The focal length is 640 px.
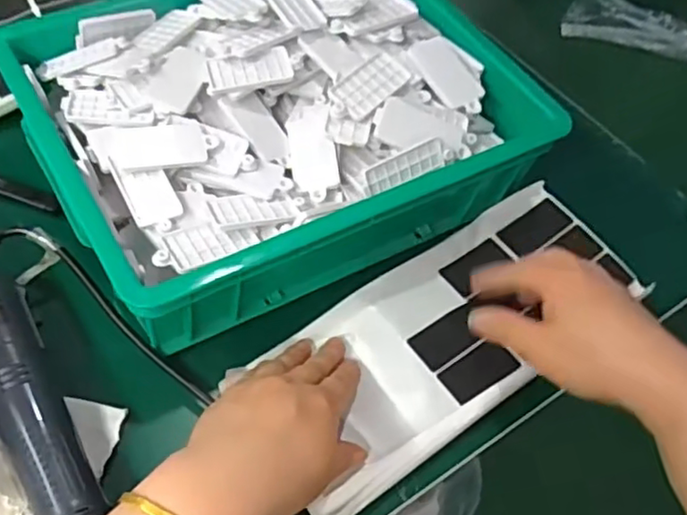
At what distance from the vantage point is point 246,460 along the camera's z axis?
0.29 m

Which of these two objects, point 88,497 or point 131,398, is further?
point 131,398

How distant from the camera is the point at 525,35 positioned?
1.71 metres

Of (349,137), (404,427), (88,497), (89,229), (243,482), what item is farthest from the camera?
(349,137)

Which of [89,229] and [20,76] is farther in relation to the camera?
[20,76]

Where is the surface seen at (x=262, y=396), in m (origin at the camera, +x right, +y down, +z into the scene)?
(-0.044, 0.076, 0.336)

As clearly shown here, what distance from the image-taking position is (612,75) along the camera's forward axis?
67.04 inches

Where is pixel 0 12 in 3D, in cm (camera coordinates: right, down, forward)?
(-28.3, -20.1, 52.1)

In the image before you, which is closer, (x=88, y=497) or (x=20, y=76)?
(x=88, y=497)

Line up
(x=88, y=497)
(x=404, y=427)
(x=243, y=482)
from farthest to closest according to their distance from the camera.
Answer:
1. (x=404, y=427)
2. (x=88, y=497)
3. (x=243, y=482)

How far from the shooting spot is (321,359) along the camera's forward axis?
0.41 m

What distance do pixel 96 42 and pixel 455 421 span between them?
0.38 meters

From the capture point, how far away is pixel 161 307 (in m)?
0.37

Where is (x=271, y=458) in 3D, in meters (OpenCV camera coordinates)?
(-0.035, 0.098, 0.297)

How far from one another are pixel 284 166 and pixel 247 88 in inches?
2.52

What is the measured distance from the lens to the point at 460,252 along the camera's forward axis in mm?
507

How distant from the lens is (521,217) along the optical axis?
20.77 inches

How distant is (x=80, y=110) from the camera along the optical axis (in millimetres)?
438

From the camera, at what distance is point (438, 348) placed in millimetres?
449

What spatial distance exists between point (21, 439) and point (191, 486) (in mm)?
125

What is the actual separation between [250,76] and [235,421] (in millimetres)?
262

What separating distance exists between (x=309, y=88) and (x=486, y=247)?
0.18 m

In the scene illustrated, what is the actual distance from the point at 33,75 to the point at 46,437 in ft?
0.85
